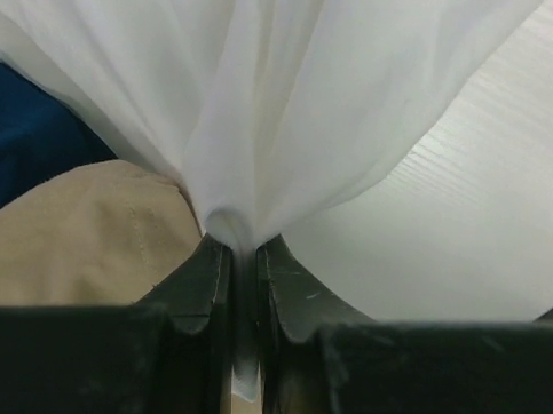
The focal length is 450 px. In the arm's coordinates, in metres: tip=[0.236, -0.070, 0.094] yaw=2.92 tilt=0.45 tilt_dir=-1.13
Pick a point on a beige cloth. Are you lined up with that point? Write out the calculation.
Beige cloth: at (96, 235)
Spot straight below the gripper: (296, 132)
Gap right in the image ≈ -0.069 m
Gap up in the image ≈ -0.025 m
Image right, in the arm's axes = (cos(yaw), sin(yaw)) = (cos(2.92), sin(2.92)) = (-0.976, 0.220)
Image up, in the arm's axes = (-sin(yaw), cos(yaw)) = (-0.220, -0.976)
Move = gap right × image right + gap up × image up = -0.069 × (-0.976, 0.220) + (-0.025) × (-0.220, -0.976) = (0.073, 0.009) m
Goal = tip + move = (0.236, -0.070) + (0.073, 0.009) = (0.309, -0.061) m
Length of the move = √(0.073² + 0.009²) = 0.074 m
Lined up (within 0.02 m)? 0.074 ≥ 0.02, so no
